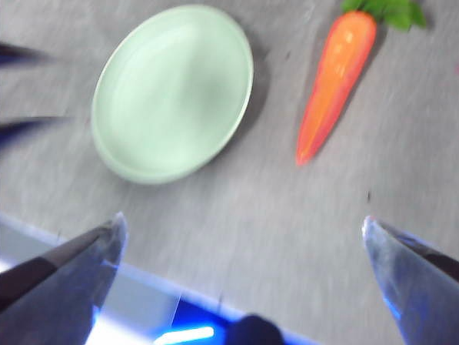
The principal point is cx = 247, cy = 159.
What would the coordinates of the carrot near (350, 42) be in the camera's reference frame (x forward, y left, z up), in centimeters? [30.8, -9.1, 10.3]
